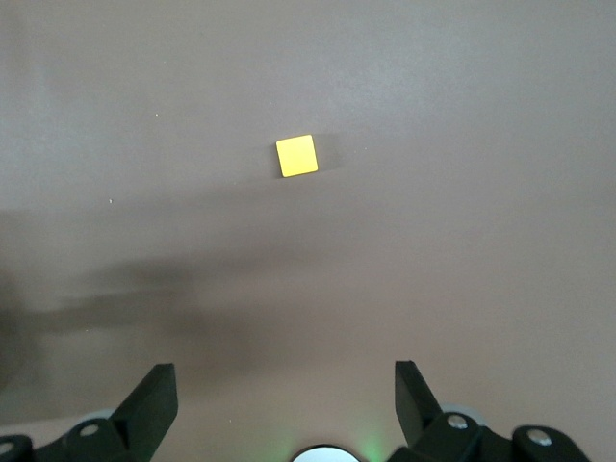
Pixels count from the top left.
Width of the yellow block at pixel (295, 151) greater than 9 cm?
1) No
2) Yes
1) No
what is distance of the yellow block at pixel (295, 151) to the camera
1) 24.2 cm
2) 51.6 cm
2) 51.6 cm
